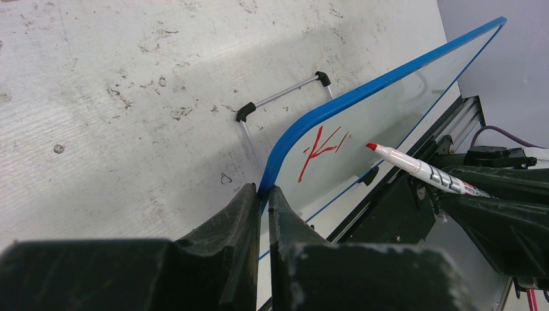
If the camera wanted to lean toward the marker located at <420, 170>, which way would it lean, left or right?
Right
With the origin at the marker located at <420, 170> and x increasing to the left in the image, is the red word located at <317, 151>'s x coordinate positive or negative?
Positive
